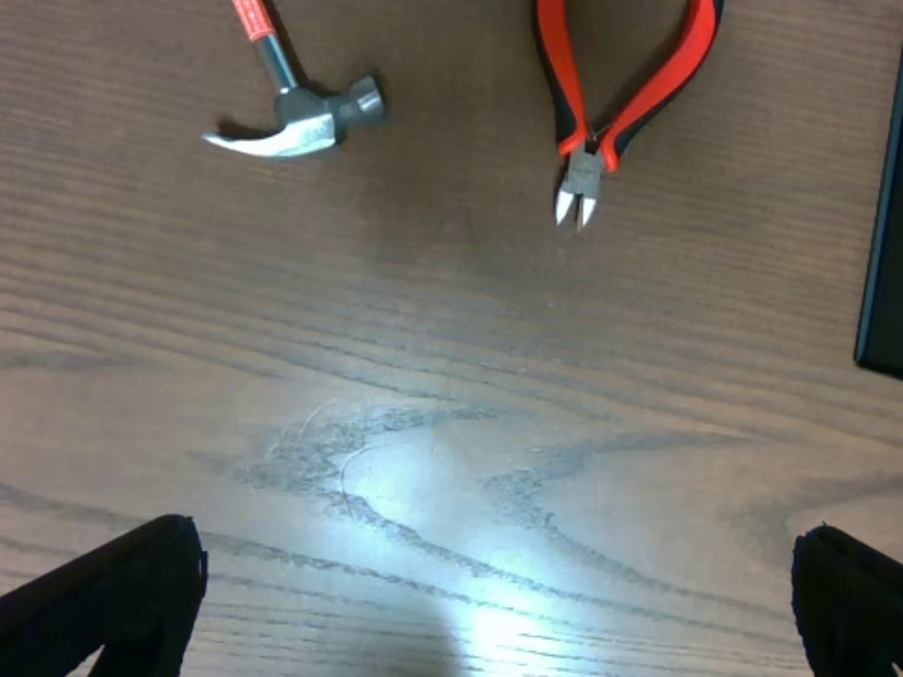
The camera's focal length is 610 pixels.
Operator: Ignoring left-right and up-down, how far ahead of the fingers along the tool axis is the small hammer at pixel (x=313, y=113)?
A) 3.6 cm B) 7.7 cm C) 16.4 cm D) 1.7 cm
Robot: C
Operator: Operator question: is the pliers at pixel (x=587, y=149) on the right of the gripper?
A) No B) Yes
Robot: B
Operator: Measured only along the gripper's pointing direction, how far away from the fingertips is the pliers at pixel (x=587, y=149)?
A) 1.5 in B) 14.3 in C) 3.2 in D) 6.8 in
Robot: D
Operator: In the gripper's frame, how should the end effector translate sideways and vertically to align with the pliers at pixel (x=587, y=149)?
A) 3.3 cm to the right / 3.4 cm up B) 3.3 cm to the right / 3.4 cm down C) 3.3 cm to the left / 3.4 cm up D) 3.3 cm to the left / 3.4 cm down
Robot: A
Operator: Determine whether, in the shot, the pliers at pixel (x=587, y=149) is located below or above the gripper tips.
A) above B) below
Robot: A
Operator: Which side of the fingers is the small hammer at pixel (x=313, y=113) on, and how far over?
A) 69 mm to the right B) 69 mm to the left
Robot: B
